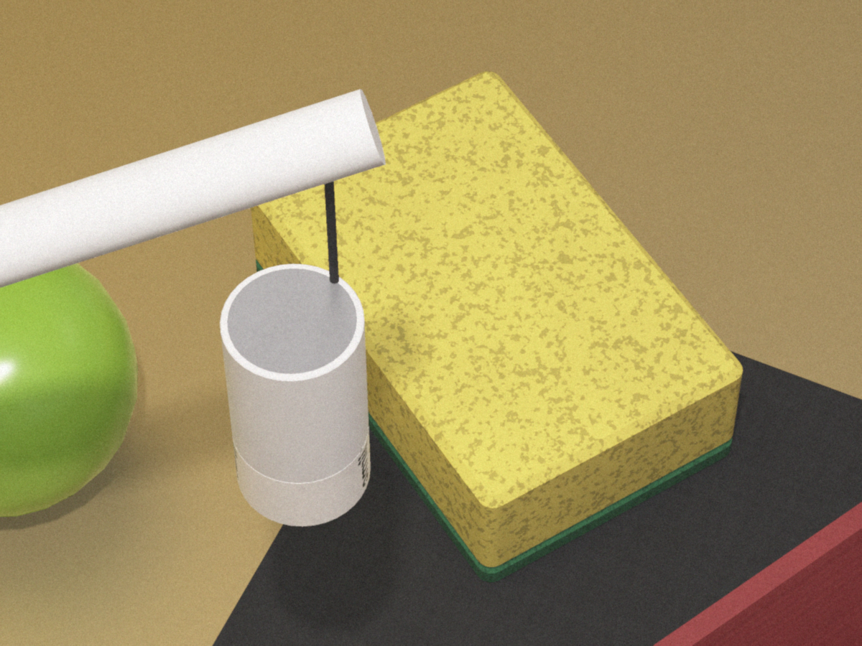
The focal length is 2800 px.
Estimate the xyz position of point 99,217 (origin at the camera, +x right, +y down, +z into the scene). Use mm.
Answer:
(-56, -18, 473)

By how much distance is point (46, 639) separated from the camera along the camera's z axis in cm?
65.3

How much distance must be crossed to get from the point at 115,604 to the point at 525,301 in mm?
120

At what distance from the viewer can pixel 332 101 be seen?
0.473m

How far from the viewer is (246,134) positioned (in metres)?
0.473

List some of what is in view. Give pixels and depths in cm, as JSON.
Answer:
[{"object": "battery", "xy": [297, 393], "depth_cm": 49.9}]

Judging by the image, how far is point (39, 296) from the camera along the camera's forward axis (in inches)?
25.10

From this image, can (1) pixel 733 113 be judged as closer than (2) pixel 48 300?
No

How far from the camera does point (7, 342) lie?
24.79 inches

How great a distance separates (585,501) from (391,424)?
5.0 centimetres

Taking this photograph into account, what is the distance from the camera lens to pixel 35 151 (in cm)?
73.8

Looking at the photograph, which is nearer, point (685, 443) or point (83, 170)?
point (685, 443)

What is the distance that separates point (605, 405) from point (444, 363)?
3.9 centimetres

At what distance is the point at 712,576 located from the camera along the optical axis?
2.170 ft

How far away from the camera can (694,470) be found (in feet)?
2.218

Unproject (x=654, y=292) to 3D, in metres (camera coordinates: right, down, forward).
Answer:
(0.053, -0.007, 0.665)
